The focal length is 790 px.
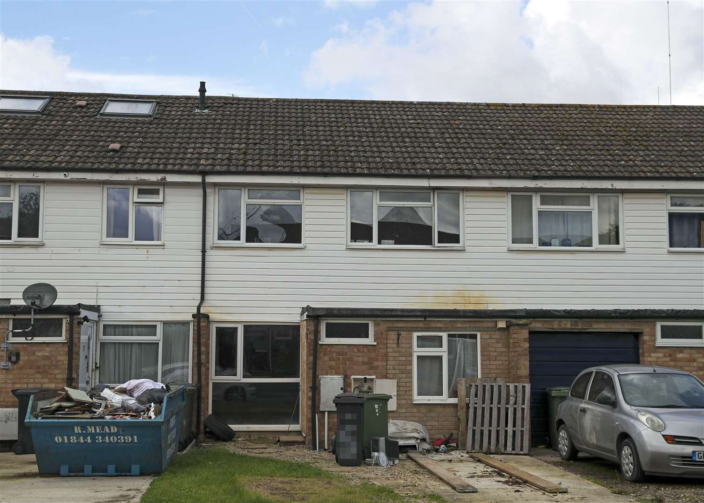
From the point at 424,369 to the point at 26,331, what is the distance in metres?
7.17

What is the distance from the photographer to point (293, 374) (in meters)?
15.2

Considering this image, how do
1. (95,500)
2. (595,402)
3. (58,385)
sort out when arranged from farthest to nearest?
(58,385)
(595,402)
(95,500)

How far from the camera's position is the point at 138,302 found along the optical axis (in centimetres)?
1520

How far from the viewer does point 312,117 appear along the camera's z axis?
18469 millimetres

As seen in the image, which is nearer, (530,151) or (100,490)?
(100,490)

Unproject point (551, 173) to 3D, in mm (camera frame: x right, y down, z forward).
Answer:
(3993, -1557, 15766)

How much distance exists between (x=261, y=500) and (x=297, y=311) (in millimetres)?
7042

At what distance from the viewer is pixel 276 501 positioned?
859 centimetres

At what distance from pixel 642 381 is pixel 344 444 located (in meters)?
4.41

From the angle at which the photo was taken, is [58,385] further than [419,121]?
No

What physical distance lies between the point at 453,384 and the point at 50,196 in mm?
8562

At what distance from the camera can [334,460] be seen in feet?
40.5

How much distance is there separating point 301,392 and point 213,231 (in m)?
3.60

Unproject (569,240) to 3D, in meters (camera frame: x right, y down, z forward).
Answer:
(4.44, -0.23, 16.09)

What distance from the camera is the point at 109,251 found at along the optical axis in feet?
50.3

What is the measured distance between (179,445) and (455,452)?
4596 millimetres

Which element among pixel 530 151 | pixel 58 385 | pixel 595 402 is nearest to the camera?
pixel 595 402

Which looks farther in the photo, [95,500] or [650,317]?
[650,317]

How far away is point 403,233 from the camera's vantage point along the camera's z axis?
623 inches

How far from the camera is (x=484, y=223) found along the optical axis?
15.9 metres

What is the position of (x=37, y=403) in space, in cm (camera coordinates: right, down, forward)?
(-412, 199, 1035)

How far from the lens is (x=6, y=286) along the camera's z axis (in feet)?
49.2
